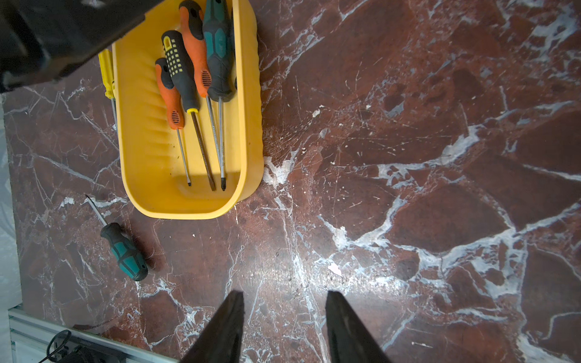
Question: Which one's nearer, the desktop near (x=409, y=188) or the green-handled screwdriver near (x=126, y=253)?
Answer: the desktop

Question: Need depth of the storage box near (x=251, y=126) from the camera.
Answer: 197 mm

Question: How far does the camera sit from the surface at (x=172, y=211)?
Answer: 224 mm

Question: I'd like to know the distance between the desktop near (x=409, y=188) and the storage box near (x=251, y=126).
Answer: 162 mm

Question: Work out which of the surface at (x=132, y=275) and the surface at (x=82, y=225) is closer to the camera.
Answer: the surface at (x=132, y=275)

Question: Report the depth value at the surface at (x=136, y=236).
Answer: 329 mm

